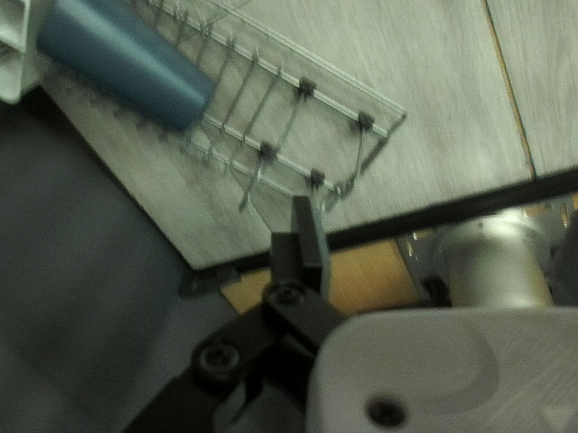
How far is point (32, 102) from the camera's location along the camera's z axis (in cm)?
52.8

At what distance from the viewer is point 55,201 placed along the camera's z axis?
521 mm

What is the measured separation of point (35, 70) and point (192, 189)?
0.770 ft

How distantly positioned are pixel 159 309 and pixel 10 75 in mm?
348

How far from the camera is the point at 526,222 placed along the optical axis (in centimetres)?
50.7

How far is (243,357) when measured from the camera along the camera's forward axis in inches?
3.77

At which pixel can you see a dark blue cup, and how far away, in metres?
(121, 57), 0.365 metres

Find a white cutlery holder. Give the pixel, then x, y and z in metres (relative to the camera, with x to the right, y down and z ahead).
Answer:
[1,55], at (-0.248, -0.139, 0.358)

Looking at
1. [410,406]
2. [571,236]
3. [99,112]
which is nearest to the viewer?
[410,406]

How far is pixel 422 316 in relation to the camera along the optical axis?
0.270 ft

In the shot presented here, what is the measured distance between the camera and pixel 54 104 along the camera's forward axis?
20.57 inches

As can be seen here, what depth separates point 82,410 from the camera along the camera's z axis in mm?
453

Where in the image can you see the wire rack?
(295, 120)

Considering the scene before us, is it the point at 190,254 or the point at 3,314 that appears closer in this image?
the point at 3,314

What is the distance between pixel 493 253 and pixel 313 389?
1.486 ft

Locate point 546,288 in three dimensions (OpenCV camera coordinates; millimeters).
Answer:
(258, 73, 452)

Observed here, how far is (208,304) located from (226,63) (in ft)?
1.250

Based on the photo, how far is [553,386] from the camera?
71mm

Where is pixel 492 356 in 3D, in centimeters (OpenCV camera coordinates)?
(3.4, 2.4, 7.5)

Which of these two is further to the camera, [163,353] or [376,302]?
[376,302]
